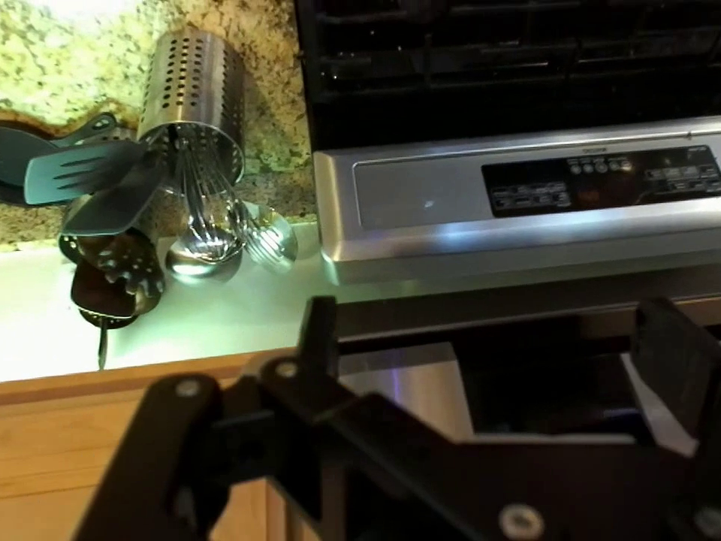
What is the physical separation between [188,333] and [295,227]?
0.226 meters

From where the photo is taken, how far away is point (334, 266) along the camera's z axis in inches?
26.26

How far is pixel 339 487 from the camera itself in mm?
99

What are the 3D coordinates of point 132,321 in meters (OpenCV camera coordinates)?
(-0.304, 0.069, 0.752)

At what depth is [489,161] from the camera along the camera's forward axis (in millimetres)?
721

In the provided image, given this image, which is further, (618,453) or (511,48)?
(511,48)

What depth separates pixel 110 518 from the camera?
0.079 m

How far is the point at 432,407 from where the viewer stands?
0.293m

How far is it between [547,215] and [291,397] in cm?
62.9

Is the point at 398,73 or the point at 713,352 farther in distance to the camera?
the point at 398,73

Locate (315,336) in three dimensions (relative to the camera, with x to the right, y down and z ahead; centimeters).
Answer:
(-1.1, 1.6, 13.2)

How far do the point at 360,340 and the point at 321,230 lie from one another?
0.363m

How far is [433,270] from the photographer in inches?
27.30

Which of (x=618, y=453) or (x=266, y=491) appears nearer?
(x=618, y=453)

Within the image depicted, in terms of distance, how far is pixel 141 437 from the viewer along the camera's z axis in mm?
95

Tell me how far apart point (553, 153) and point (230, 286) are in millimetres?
493

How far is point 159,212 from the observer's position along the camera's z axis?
70.7 centimetres

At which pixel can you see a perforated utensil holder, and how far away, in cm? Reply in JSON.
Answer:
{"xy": [192, 83], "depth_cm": 63.9}
